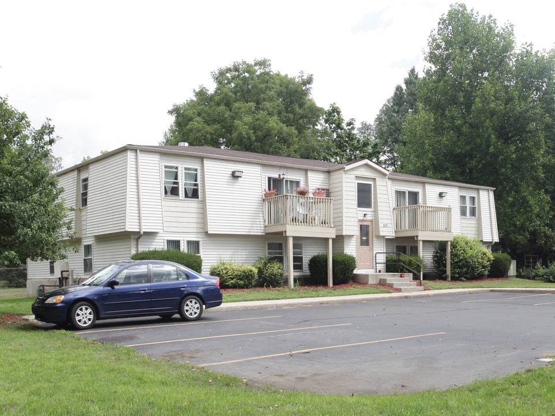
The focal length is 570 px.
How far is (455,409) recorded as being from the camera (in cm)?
541

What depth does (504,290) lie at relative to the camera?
25.5 m

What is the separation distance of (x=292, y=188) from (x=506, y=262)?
14277 millimetres

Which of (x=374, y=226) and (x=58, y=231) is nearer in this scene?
(x=58, y=231)

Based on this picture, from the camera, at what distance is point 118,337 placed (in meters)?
11.2

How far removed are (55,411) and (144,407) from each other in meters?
0.83

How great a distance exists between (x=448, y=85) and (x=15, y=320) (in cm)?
3551

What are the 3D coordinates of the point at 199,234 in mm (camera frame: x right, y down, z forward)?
(-3207, 1100, 23072)

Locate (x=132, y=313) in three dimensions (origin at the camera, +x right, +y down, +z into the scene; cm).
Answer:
(-340, 247, 1315)

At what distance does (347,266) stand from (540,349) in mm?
16339

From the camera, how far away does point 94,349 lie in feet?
30.6

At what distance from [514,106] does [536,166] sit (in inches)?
169

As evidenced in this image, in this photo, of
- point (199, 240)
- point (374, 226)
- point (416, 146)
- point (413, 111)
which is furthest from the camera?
point (413, 111)

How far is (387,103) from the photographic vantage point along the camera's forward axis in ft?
206

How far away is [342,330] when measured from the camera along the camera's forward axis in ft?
40.1

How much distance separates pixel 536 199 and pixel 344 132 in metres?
16.7

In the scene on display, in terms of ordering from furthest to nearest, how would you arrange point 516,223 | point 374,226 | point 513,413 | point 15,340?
1. point 516,223
2. point 374,226
3. point 15,340
4. point 513,413

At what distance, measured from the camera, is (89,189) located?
78.0 ft

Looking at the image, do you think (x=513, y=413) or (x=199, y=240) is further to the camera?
(x=199, y=240)

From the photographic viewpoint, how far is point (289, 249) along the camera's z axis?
23.8 m

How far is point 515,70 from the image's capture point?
3920cm

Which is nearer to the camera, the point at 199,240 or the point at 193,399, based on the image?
the point at 193,399

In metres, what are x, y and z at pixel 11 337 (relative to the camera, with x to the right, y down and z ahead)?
(-5.01, 2.45, 10.56)
